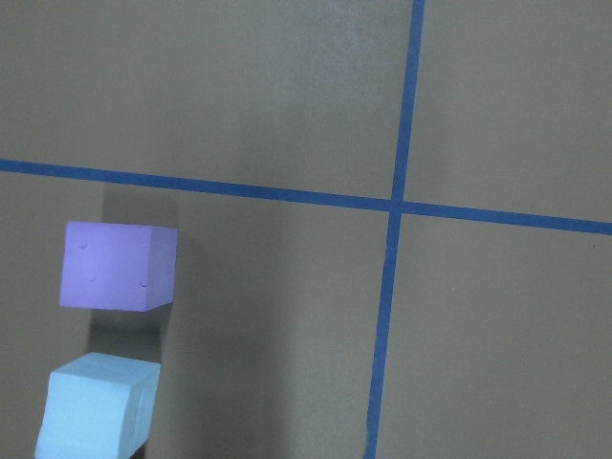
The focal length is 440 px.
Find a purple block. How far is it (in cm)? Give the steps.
Location: (117, 266)
Edge pixels: (63, 263), (174, 271)
Span in the image = sqrt((174 - 63)**2 + (271 - 263)**2) = 111 px
True span ~ 8.0 cm
Depth = focal length * true span / span in the image = 440 * 8.0 / 111 = 31.7 cm
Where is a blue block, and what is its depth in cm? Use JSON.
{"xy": [96, 418], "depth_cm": 28.4}
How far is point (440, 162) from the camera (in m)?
0.361
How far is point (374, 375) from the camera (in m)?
0.359
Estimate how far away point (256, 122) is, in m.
0.364
